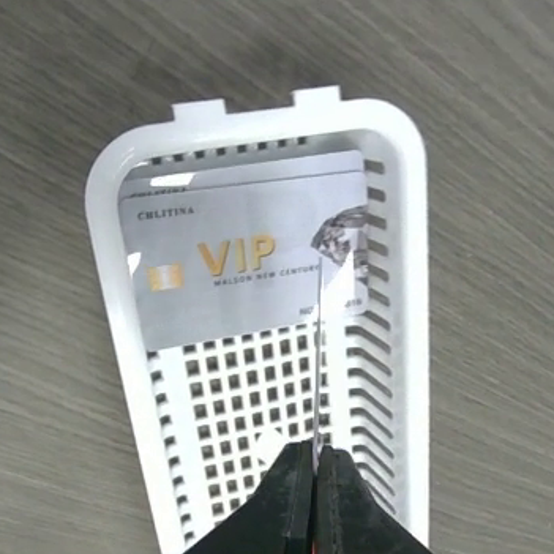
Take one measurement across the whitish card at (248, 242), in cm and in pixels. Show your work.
Actual size ≈ 5.2 cm
Endpoints: (241, 186), (259, 330)
Apparent size = √((259 - 241)² + (330 - 186)²) = 145 px
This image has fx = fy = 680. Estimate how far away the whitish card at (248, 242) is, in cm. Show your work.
Depth = focal length · actual size / apparent size = 680 · 5.2 / 145 = 24.4 cm
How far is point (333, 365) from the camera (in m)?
0.282
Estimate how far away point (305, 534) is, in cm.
9.2
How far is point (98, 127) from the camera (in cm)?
21.7
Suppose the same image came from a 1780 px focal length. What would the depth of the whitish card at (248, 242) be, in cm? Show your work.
Depth = focal length · actual size / apparent size = 1780 · 5.2 / 145 = 63.8 cm
